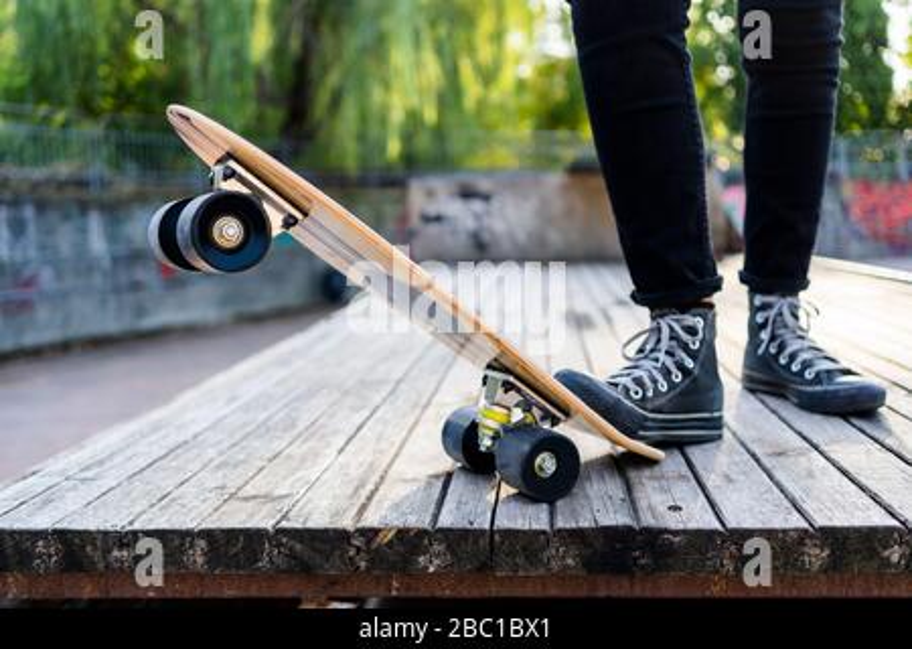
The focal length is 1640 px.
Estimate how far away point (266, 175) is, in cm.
148.3
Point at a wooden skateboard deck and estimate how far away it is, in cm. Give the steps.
Pixel: (377, 256)
Edges: (171, 110), (657, 459)
Apparent span = sqrt((657 - 171)^2 + (459 - 110)^2) = 598 px
Real span ≈ 54.9 cm
Depth = focal length * real span / apparent span = 1640 * 54.9 / 598 = 150.6 cm
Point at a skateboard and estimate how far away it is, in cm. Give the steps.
Pixel: (351, 252)
Edges: (169, 118), (659, 459)
Apparent span = sqrt((659 - 169)^2 + (459 - 118)^2) = 597 px
Real span ≈ 55.0 cm
Depth = focal length * real span / apparent span = 1640 * 55.0 / 597 = 151.1 cm
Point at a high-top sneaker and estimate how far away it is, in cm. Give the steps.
Pixel: (661, 382)
Edges: (604, 418), (714, 349)
Apparent span = sqrt((714 - 604)^2 + (418 - 349)^2) = 130 px
Real span ≈ 13.5 cm
Depth = focal length * real span / apparent span = 1640 * 13.5 / 130 = 170.3 cm
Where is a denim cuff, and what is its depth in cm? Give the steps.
Pixel: (677, 295)
Edges: (635, 303), (720, 286)
Apparent span = sqrt((720 - 635)^2 + (303 - 286)^2) = 87 px
Real span ≈ 8.9 cm
Depth = focal length * real span / apparent span = 1640 * 8.9 / 87 = 167.8 cm
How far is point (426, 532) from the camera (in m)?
1.485
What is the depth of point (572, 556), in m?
1.479
